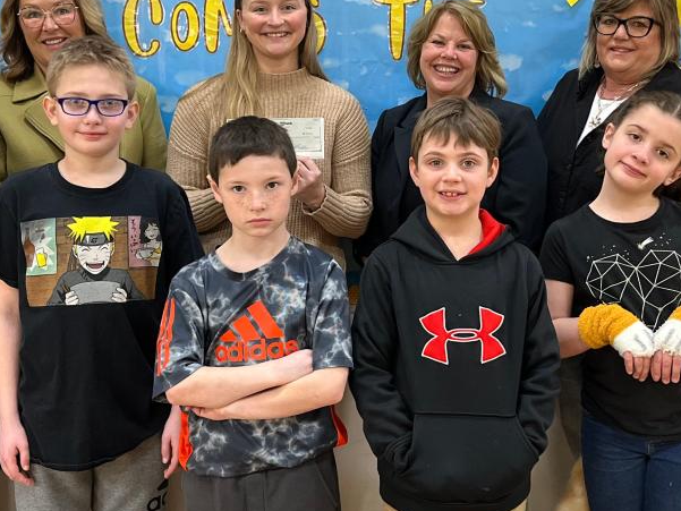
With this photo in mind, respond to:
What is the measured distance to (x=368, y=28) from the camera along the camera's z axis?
2433mm

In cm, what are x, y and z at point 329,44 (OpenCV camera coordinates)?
(-3, -63, 244)

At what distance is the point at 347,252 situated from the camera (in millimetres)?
2365

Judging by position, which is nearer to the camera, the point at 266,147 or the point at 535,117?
the point at 266,147

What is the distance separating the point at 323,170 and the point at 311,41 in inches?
13.9

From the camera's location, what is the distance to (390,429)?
165cm

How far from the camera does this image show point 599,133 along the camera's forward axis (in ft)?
6.73

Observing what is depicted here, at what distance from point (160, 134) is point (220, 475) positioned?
3.27 ft

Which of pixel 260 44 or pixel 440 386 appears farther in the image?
pixel 260 44

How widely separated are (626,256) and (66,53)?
1.26 m

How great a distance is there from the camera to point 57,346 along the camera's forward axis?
68.0 inches

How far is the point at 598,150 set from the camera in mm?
2052

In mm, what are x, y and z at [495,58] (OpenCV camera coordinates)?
(406, -516, 2136)

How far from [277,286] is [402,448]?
0.40 m

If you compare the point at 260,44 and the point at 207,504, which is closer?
the point at 207,504

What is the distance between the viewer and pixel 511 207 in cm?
201

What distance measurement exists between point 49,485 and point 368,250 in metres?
0.98

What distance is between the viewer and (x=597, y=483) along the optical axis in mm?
1936

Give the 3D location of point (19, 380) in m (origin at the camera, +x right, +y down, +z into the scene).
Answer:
(-0.68, 0.26, 1.79)

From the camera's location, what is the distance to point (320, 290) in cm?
168

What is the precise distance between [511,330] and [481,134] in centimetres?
40
